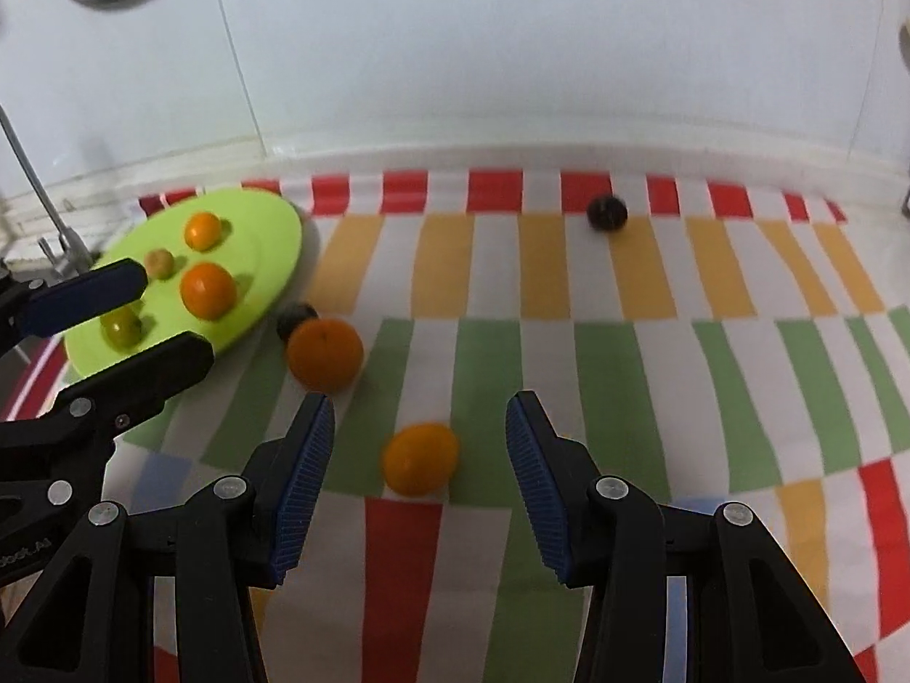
Can I get the width of the small orange?
A: 0.5 cm
B: 3.4 cm
C: 1.8 cm
D: 0.9 cm
-> B
Which of the two, the checked cloth or the small orange, is further from the camera?
A: the small orange
B: the checked cloth
-> B
